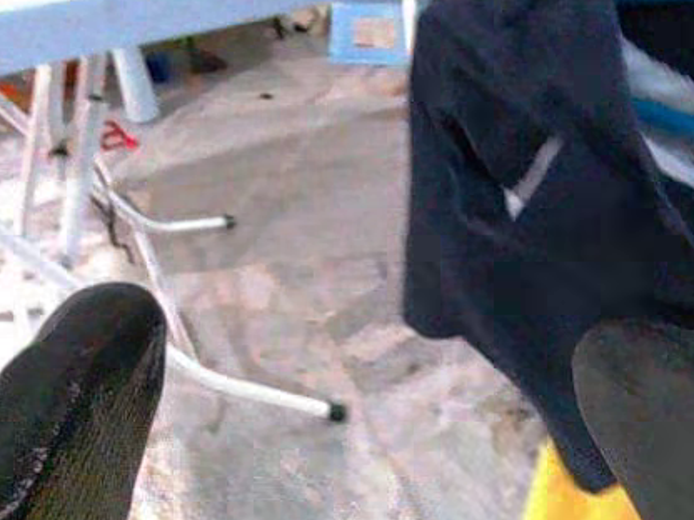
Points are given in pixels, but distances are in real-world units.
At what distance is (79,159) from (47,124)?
0.790 feet

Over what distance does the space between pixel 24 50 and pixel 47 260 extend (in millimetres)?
375

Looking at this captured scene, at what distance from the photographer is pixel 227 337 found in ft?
3.910

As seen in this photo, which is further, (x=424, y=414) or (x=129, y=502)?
(x=424, y=414)

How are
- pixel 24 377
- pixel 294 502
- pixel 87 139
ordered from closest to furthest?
pixel 24 377 → pixel 87 139 → pixel 294 502

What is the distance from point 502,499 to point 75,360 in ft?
3.162

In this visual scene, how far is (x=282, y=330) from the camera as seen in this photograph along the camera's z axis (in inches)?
47.28

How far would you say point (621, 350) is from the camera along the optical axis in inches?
3.65

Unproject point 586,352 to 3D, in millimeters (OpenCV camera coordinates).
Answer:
(36, 14, 102)

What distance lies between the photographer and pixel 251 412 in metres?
1.068

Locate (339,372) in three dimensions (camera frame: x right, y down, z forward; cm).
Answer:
(-1.3, 18.8, 112.4)

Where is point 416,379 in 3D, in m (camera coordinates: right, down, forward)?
(0.113, 0.196, 1.109)

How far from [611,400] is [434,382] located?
40.49 inches

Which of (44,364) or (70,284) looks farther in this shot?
(70,284)

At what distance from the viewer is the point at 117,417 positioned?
0.079 meters

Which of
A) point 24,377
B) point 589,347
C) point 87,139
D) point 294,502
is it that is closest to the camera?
point 24,377

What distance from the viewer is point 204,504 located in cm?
95.4

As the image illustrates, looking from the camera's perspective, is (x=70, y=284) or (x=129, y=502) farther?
(x=70, y=284)

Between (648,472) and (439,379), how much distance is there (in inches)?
40.94

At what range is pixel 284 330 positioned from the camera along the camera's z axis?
1201 mm

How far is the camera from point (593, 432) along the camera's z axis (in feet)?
0.338

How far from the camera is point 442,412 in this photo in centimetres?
105.7

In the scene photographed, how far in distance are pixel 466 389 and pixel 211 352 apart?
1.436ft
